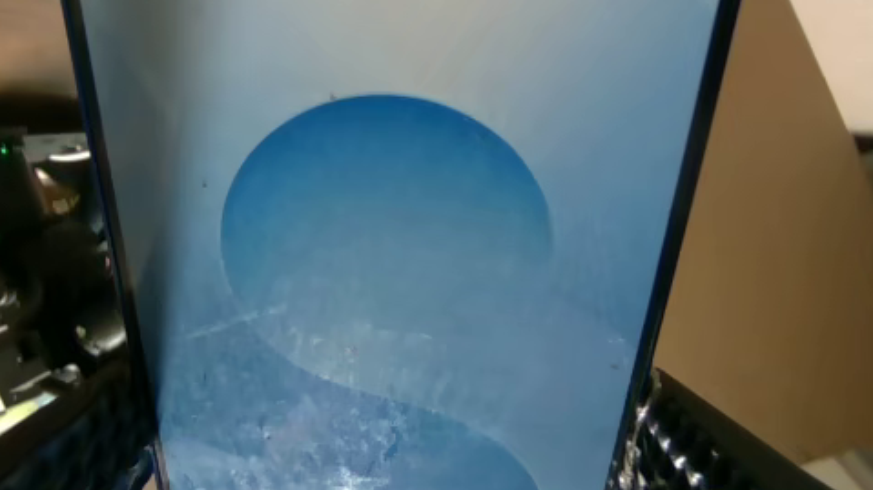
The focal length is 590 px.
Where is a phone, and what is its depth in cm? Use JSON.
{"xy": [398, 40], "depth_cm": 7.0}
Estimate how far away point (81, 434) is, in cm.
7.3
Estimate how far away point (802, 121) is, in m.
0.774
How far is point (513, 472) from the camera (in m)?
0.094
